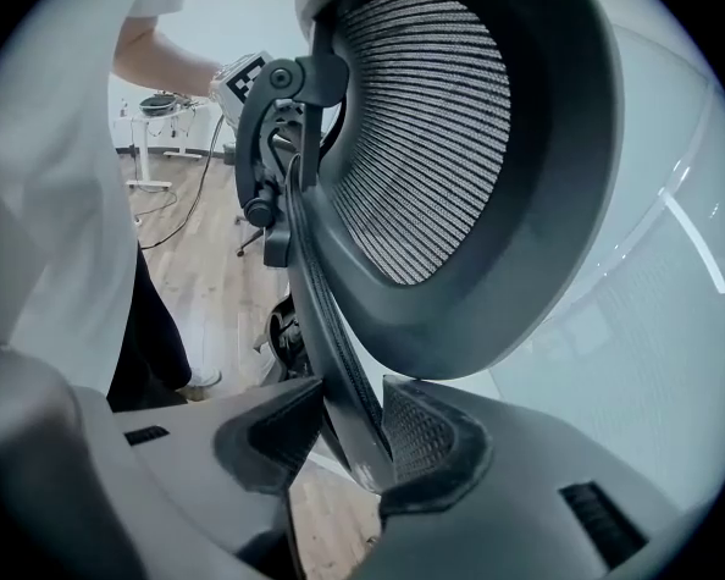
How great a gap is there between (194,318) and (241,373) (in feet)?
1.334

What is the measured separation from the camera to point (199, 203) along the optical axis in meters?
1.226

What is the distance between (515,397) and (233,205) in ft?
7.498

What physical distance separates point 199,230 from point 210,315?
0.768m

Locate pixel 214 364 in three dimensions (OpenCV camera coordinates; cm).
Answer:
(-73.1, 37.4, 72.8)

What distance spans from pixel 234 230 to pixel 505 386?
74.88 inches

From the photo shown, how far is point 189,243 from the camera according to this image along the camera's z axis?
99.5 centimetres

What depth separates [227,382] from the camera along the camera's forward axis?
71.4 centimetres

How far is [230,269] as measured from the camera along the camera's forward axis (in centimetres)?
106.8

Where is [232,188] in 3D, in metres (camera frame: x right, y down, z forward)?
(-1.369, -1.070, 1.547)

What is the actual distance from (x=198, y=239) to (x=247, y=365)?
999 mm

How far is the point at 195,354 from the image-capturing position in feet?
2.304

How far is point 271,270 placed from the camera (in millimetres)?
1219

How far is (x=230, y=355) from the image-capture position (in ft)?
2.605

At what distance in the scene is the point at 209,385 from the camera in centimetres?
66.1

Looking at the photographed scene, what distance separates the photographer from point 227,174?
65.19 inches

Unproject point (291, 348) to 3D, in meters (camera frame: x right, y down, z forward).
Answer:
(-0.151, 0.125, 0.366)
